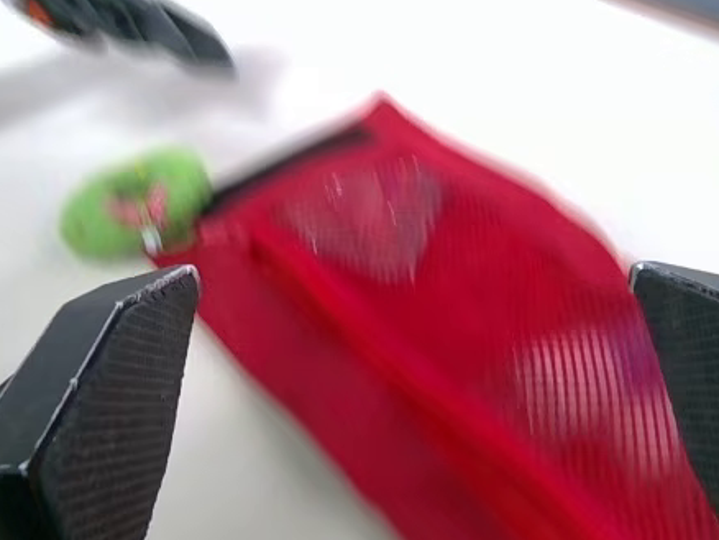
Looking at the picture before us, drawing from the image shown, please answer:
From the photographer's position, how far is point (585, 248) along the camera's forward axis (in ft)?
1.021

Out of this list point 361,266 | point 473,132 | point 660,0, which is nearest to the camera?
point 361,266

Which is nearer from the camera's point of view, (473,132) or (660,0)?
(473,132)

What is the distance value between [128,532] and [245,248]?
9.56 inches

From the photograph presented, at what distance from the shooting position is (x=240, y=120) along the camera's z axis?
38.9 cm

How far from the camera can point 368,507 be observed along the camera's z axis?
23.0 centimetres

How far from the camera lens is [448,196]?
33.5 cm

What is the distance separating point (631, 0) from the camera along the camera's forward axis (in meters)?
0.528

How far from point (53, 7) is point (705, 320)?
354 millimetres

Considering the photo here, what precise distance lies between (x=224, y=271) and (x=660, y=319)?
0.235 meters

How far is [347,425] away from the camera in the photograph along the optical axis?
247 mm

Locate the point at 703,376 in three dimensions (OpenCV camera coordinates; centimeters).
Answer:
(4.5, 1.4, 8.3)

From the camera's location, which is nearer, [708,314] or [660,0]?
[708,314]

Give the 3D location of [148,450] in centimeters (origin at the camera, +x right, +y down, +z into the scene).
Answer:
(-2.6, 2.2, 7.9)

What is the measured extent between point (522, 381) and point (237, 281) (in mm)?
135

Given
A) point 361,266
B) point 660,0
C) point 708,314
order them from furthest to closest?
point 660,0 > point 361,266 > point 708,314

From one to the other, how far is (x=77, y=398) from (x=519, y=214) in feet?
0.946

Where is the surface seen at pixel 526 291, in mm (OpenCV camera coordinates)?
(76, 10, 293)

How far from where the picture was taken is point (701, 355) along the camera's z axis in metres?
0.083

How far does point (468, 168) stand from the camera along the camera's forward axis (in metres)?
0.350

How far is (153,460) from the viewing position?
0.081 meters

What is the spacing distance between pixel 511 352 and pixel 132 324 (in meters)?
0.214

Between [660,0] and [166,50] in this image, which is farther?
[660,0]
